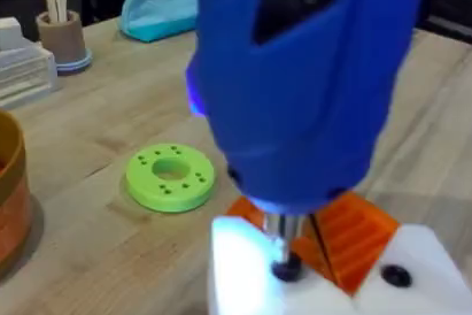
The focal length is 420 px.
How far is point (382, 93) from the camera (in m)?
0.105
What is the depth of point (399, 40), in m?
0.097
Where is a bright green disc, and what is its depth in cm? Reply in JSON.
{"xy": [170, 173], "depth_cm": 43.2}
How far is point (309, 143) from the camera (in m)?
0.107
